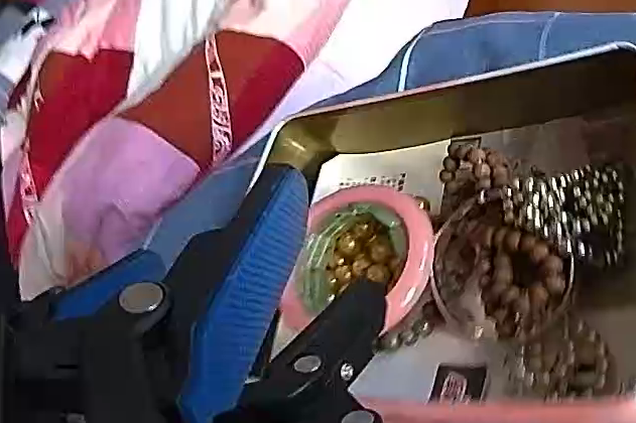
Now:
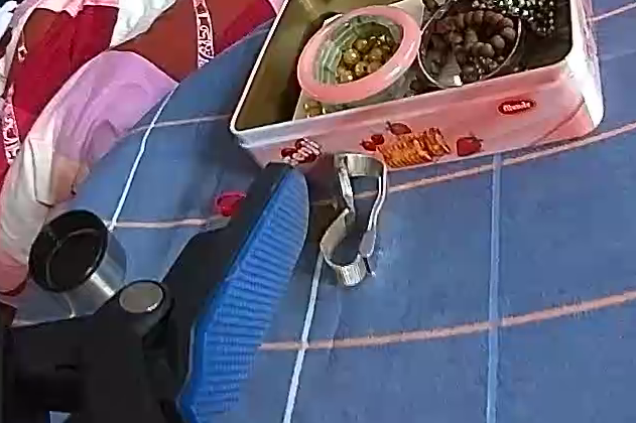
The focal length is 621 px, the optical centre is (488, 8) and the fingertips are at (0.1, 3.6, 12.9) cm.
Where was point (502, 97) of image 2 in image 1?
[541, 414]
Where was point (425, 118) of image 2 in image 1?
[432, 416]
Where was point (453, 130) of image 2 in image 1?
out of view
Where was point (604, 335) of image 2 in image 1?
out of view
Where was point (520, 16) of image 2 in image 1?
[573, 253]
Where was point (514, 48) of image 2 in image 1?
[563, 302]
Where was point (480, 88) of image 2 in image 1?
[511, 407]
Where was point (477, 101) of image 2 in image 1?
[506, 413]
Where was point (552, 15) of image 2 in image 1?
[621, 220]
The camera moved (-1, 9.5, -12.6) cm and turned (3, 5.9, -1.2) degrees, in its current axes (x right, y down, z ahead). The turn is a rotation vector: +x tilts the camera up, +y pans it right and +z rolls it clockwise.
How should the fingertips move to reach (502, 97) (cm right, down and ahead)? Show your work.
Match in image 1: (541, 414)
Lens distortion: too large to triangulate
Depth by eye ~ 28.2 cm
Right of the camera = (x - centre x) * depth / focal length = (502 - 488) * 28.2 / 621 = 0.6 cm
Down from the camera = (y - centre y) * depth / focal length = (97 - 8) * 28.2 / 621 = 4.0 cm
Offset = (right, down, depth) - fingertips = (0.6, 4.0, 28.2) - (0.1, 3.6, 12.9) = (0.5, 0.4, 15.3) cm
Is that point where the fingertips would close? no
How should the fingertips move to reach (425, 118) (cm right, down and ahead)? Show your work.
Match in image 1: (432, 416)
Lens distortion: too large to triangulate
Depth by eye ~ 29.4 cm
Right of the camera = (x - centre x) * depth / focal length = (425 - 488) * 29.4 / 621 = -3.0 cm
Down from the camera = (y - centre y) * depth / focal length = (118 - 8) * 29.4 / 621 = 5.2 cm
Offset = (right, down, depth) - fingertips = (-3.0, 5.2, 29.4) - (0.1, 3.6, 12.9) = (-3.1, 1.6, 16.5) cm
Is that point where the fingertips would close? no
